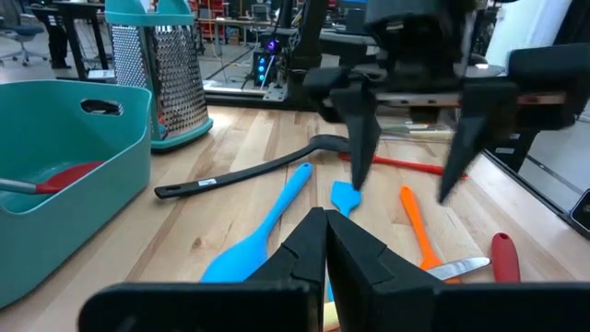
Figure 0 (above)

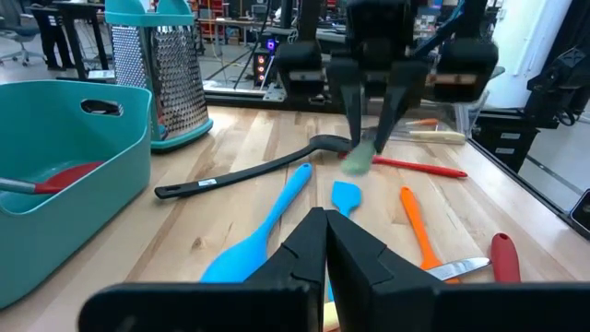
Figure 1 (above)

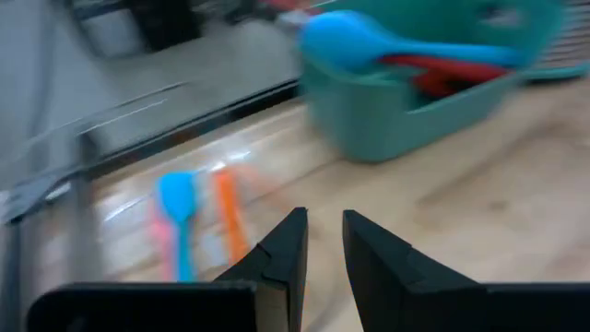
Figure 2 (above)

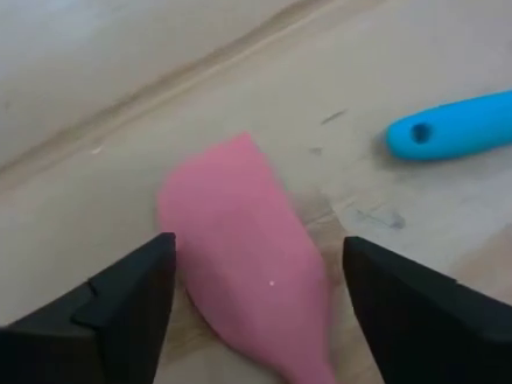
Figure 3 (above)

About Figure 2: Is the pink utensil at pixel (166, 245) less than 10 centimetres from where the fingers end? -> No
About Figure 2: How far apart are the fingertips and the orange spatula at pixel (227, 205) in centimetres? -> Around 22.7 centimetres
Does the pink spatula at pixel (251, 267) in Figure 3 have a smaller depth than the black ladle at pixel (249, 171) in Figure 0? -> Yes
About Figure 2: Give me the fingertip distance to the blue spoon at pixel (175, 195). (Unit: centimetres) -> Around 25.2 centimetres
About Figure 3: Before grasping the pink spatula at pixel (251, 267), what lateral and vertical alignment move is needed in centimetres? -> Left: 0.2 centimetres, down: 1.0 centimetres
